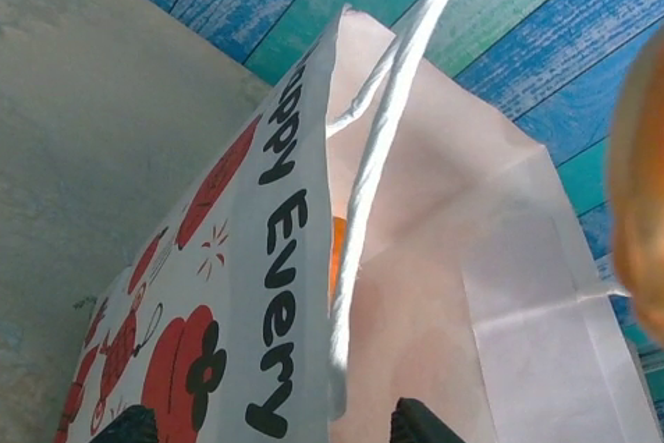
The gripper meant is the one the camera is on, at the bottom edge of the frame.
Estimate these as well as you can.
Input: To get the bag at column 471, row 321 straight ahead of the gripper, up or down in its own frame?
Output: Down.
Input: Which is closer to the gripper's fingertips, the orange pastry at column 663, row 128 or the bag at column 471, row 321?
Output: The orange pastry.
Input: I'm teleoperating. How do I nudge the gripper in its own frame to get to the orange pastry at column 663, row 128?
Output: Right by 8.7 cm; up by 4.1 cm; forward by 4.9 cm.
